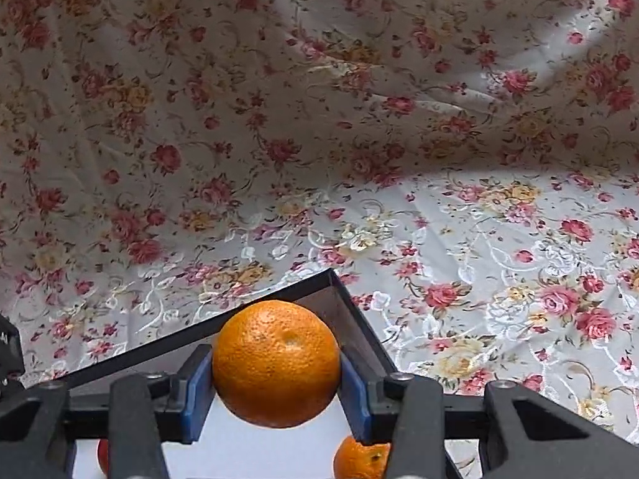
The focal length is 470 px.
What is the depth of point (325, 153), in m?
0.428
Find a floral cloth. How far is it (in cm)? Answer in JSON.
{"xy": [153, 79], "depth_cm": 39.3}
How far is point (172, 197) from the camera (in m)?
0.417
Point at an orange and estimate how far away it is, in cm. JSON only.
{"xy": [274, 365], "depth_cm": 11.5}
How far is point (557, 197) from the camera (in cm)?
32.9
